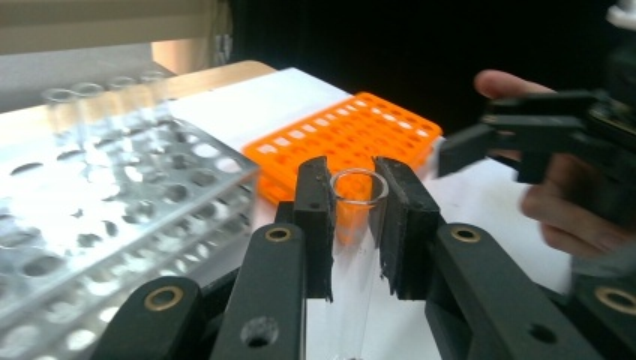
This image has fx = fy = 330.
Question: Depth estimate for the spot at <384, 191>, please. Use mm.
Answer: 90 mm.

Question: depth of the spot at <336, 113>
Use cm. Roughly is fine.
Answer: 40 cm.

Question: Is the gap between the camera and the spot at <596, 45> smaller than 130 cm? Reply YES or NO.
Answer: YES.

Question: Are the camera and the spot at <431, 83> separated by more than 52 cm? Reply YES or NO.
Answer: YES.

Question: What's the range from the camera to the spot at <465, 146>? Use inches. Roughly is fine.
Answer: 8 in.

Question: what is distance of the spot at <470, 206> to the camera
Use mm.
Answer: 383 mm.

